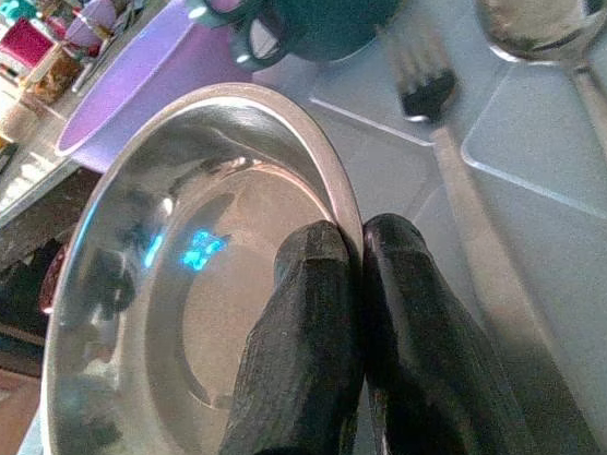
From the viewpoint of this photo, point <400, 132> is 6.1 inches away.
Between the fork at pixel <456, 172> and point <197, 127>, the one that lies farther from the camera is point <197, 127>.
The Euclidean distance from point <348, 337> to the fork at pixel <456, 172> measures 3.3 inches.
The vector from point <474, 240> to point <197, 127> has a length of 3.9 inches.
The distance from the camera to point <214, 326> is 6.4 inches.
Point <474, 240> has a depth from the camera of 4.5 inches.
